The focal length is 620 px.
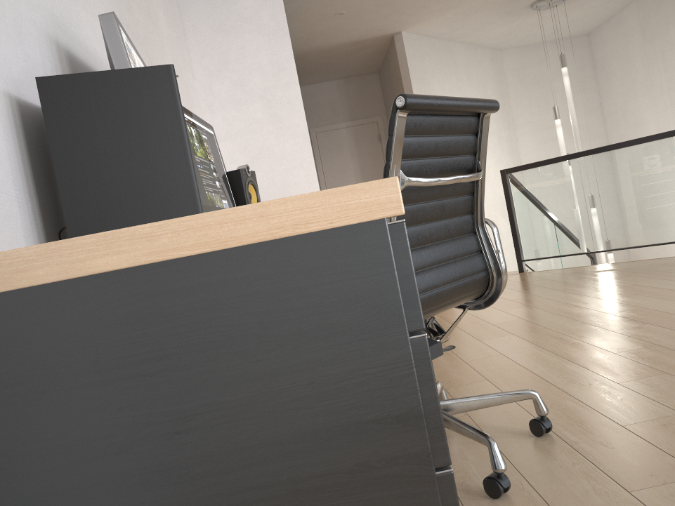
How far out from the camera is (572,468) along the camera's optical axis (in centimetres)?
158

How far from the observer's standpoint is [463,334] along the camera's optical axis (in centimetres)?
355

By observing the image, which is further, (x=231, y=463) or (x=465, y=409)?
(x=465, y=409)

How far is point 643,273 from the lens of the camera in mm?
4474

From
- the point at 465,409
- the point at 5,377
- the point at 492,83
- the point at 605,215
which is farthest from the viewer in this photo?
the point at 492,83

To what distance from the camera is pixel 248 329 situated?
0.66 metres

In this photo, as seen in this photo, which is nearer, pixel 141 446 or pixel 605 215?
pixel 141 446

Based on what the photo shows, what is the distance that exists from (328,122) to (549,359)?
6062 mm

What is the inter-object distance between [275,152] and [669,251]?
580cm

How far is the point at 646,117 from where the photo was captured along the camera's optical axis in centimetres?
737

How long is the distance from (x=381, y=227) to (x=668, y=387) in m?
1.78

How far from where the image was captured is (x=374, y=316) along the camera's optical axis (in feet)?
2.19

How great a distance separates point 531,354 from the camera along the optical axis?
9.22 feet

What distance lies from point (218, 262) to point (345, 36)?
6.22 metres

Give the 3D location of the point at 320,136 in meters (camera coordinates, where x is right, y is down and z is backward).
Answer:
(-0.22, -1.54, -8.22)

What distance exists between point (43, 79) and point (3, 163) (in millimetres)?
168

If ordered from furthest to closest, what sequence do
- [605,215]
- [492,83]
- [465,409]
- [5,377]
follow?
[492,83]
[605,215]
[465,409]
[5,377]

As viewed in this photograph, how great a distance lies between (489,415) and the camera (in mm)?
2099

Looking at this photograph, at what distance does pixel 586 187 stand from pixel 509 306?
1.86 meters

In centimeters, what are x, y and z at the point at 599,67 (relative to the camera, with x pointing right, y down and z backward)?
(348, -247, -823)

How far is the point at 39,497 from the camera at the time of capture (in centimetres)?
66

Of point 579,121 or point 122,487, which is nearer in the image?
point 122,487

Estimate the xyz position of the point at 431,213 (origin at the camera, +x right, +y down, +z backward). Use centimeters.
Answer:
(25, -11, -167)
